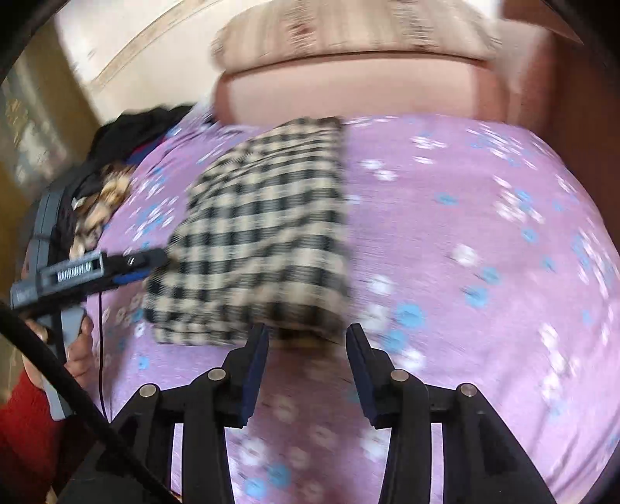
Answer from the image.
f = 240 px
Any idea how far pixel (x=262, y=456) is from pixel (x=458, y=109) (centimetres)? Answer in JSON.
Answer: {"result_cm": 70.4}
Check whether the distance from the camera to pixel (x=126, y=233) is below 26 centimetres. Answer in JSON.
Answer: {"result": false}
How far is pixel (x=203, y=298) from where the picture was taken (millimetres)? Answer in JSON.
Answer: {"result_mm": 210}
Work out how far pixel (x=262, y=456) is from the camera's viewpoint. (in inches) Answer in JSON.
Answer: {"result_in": 5.4}
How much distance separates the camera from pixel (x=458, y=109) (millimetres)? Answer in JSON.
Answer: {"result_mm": 390}
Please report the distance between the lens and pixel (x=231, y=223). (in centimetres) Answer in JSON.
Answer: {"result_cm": 22.7}
